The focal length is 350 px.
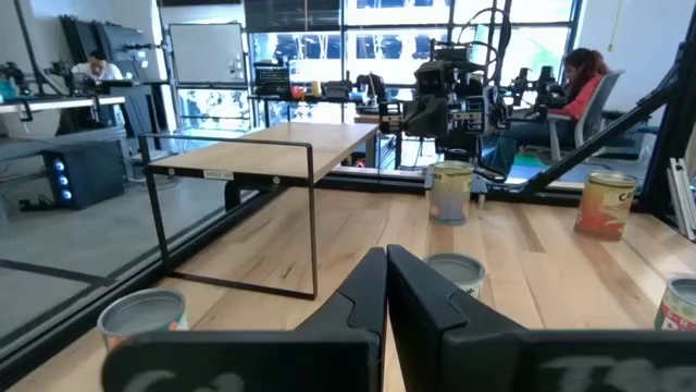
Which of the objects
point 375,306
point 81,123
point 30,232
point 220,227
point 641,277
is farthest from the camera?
point 81,123

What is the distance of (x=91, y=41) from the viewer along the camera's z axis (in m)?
3.632

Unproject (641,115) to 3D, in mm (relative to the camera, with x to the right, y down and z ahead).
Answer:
(520, -150, 625)

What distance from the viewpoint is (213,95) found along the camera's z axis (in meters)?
3.993

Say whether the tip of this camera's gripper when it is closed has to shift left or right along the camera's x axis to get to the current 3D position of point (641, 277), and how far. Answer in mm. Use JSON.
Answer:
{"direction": "right", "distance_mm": 377}

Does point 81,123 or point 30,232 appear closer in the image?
point 30,232

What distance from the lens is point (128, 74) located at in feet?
12.369

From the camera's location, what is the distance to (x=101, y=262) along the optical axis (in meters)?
2.100

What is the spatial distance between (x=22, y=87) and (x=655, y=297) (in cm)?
422.2

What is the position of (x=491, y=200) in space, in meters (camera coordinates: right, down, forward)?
(0.291, 0.002, 0.733)

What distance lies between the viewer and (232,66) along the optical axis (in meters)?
3.908

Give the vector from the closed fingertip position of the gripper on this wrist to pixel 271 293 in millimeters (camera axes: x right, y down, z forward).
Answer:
(-107, 94, 317)

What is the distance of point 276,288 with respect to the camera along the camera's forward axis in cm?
43.6

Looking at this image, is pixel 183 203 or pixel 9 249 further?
pixel 183 203

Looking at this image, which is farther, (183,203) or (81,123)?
(81,123)

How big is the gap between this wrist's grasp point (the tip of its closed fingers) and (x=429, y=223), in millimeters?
531

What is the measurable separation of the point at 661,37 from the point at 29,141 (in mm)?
5602

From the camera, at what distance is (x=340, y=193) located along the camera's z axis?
2.540ft

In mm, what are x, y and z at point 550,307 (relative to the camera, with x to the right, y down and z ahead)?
(231, 124, 405)

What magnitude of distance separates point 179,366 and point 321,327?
1.04 inches

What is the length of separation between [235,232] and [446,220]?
1.203 ft

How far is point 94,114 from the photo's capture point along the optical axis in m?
3.266

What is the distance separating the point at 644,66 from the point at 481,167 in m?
3.825

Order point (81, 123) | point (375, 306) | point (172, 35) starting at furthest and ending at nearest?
point (172, 35)
point (81, 123)
point (375, 306)

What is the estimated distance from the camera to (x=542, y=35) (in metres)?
3.521

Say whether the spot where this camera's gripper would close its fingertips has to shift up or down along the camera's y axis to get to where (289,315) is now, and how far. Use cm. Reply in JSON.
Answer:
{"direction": "down", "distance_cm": 10.7}

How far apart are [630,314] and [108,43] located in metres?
4.653
